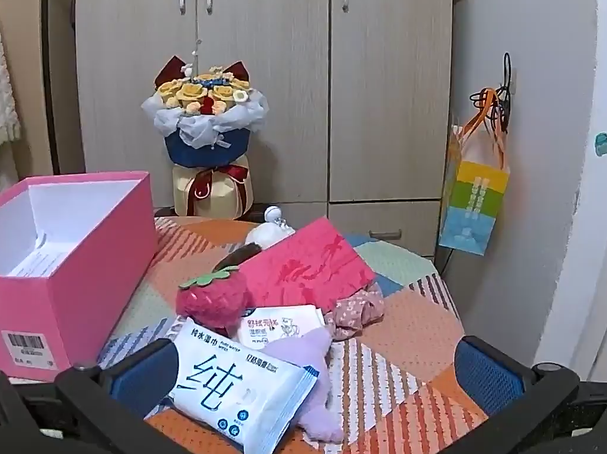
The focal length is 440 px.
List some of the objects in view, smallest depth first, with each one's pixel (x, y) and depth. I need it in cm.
purple plush toy: [311, 348]; 34.2 cm
pink scrunchie: [350, 315]; 40.8 cm
red paper envelope: [315, 265]; 44.9 cm
colorful paper gift bag: [477, 177]; 79.8 cm
flower bouquet: [207, 120]; 85.9 cm

